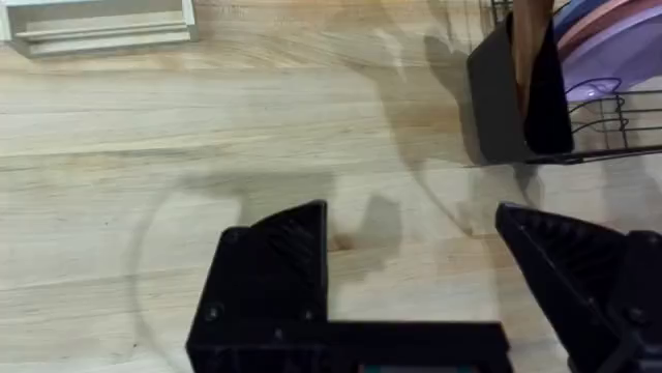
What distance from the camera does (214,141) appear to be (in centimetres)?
44.0

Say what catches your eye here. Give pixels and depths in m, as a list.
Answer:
- dark holder (513, 104): 0.392 m

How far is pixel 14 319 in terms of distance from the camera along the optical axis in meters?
0.386

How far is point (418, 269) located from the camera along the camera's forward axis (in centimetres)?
47.6

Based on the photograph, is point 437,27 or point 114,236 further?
point 437,27

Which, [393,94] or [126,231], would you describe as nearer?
[126,231]

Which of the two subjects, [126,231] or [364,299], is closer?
[126,231]

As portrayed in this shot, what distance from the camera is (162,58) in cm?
43.8

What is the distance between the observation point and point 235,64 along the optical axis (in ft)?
1.489

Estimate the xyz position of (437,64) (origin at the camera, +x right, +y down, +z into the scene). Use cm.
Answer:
(14.6, -16.8, 50.6)

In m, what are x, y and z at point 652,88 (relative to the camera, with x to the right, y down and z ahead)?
(0.492, -0.154, 0.572)

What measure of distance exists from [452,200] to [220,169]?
11.62 inches

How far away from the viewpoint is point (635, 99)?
0.564 meters

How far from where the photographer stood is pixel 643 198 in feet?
1.814

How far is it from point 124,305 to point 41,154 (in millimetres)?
184

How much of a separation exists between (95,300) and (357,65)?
1.334 feet

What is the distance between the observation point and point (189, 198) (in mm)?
429

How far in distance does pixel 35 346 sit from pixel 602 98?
0.777 meters
